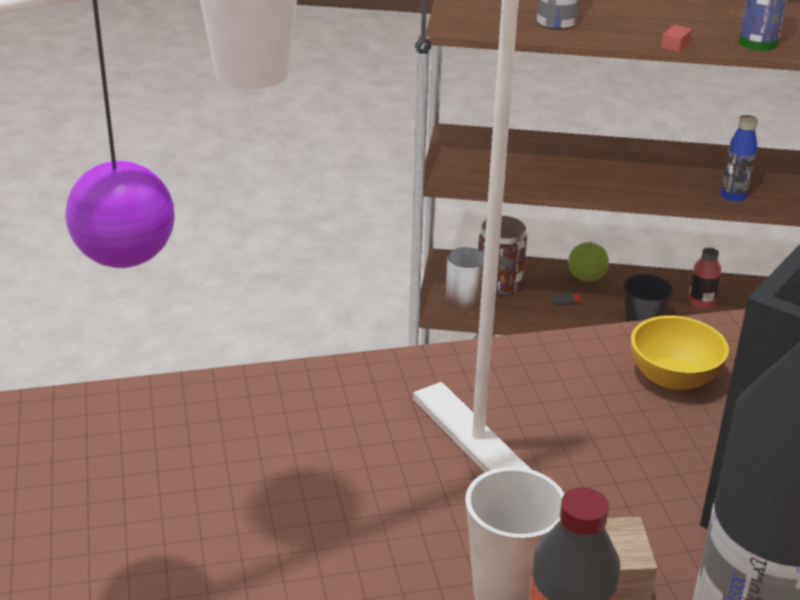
<question>How much larger is the depth of the spot at 486,368 than that of the bottle at pixel 577,552?
1. 6 in
2. 3 in
3. 4 in
4. 9 in</question>
<answer>4.</answer>
<question>Distance from the ball at pixel 120,214 to the bottle at pixel 577,552?
1. 14 in
2. 9 in
3. 6 in
4. 4 in</question>
<answer>1.</answer>
<question>How far are the bowl at pixel 678,351 and the cup at pixel 513,513 from each other?
1. 13 in
2. 28 in
3. 61 in</question>
<answer>1.</answer>
<question>What's the camera depth reading for the bowl at pixel 678,351?
1. 99 in
2. 68 in
3. 47 in</question>
<answer>3.</answer>
<question>What's the range from the camera to the ball at pixel 120,214?
1. 19 in
2. 13 in
3. 30 in</question>
<answer>3.</answer>
<question>Tell me the distance from the viewpoint to the cup at pixel 513,513.
1. 24 in
2. 16 in
3. 37 in</question>
<answer>3.</answer>
<question>From the camera, how far is the spot at 157,268?
1. 41 in
2. 115 in
3. 69 in</question>
<answer>2.</answer>
<question>From the camera, how far is the spot at 633,349?
1. 45 in
2. 29 in
3. 71 in</question>
<answer>1.</answer>
